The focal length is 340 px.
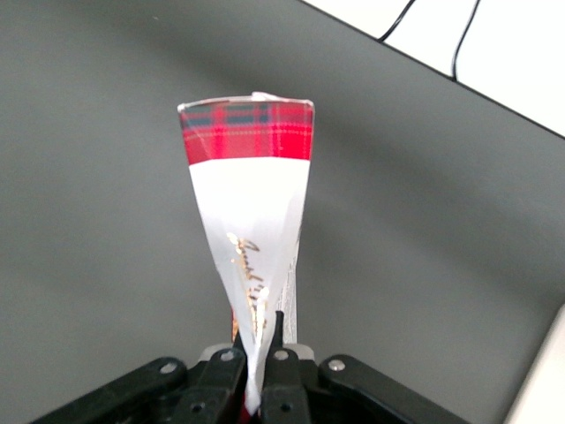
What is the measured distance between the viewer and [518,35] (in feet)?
1.353

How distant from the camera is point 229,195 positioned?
0.111 metres

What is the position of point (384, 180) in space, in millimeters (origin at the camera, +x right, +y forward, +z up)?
(125, 429, 45)

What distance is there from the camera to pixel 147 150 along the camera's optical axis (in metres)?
0.417

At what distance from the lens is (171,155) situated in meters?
0.419

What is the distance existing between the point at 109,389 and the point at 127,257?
0.365 metres

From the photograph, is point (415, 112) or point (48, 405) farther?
point (48, 405)

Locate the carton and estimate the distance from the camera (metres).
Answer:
(252, 212), 0.111 metres

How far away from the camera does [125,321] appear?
442 mm

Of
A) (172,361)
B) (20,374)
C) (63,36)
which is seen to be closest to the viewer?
(172,361)

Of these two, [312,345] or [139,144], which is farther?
[312,345]

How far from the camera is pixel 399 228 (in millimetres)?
437

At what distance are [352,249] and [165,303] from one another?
9.87 inches

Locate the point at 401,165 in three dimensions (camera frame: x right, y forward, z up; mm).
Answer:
(145, 428, 64)

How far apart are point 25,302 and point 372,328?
1.480ft

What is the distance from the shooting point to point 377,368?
460 millimetres

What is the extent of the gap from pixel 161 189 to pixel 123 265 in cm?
10.9

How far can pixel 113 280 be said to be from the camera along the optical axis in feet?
1.428
